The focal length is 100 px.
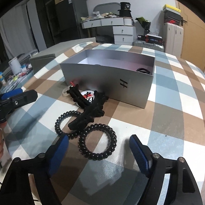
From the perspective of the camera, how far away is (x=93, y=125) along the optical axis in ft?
0.45

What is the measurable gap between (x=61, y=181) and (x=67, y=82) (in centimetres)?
20.4

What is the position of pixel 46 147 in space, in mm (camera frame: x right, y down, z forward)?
(-88, 70, 121)

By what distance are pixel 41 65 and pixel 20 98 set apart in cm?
55.8

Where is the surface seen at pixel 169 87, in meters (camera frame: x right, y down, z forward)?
(0.164, -0.041, 0.196)

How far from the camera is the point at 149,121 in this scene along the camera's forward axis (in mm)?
139

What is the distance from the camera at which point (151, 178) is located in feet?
0.14

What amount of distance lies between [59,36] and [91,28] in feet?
2.70

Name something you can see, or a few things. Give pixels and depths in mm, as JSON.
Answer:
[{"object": "round badge", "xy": [88, 97], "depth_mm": 182}, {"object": "grey box", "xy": [109, 82], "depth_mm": 158}]

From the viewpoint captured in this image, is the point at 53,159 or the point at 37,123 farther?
the point at 37,123

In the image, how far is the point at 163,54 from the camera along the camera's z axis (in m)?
0.38

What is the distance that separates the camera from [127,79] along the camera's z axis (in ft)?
0.45

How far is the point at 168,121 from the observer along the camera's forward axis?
13.3 cm

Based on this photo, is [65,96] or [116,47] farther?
[116,47]

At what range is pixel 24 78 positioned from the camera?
24.32 inches

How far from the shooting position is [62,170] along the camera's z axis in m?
0.10

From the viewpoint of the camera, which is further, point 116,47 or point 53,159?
point 116,47

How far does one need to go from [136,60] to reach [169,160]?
202 millimetres
